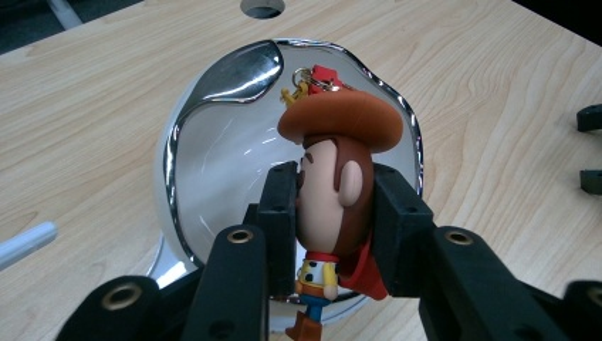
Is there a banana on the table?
No, there is no banana on the table.
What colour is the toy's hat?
Orange-brown
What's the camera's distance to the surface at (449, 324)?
~2.4 inches
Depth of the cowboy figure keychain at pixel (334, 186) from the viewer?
~3.4 inches
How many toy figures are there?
One
